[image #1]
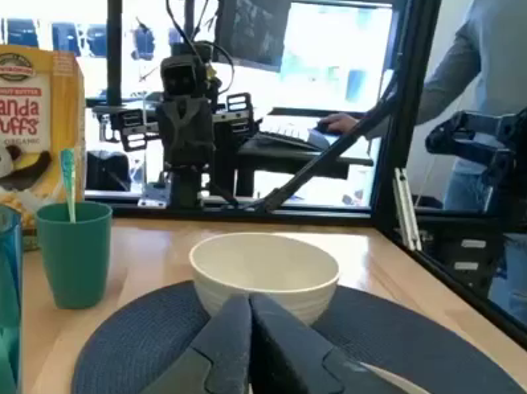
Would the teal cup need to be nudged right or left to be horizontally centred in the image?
Right.

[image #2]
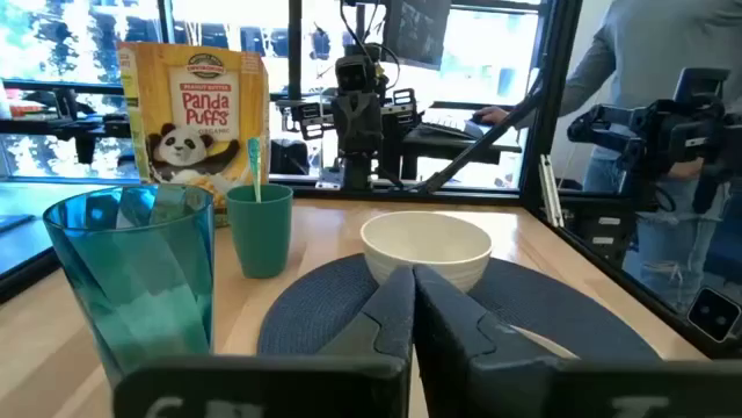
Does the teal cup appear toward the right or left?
Left.

